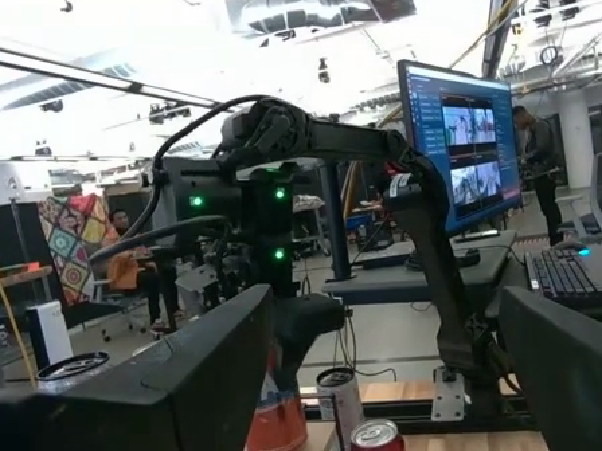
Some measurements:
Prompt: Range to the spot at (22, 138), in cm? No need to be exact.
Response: 526 cm

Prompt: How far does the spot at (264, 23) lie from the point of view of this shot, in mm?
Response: 4128 mm

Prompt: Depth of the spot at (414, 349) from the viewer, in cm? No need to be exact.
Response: 314 cm

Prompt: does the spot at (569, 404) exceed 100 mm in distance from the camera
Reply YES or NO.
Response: NO

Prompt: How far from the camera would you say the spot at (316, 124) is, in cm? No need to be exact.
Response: 47 cm

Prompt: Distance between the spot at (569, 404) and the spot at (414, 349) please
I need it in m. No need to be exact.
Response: 3.29 m

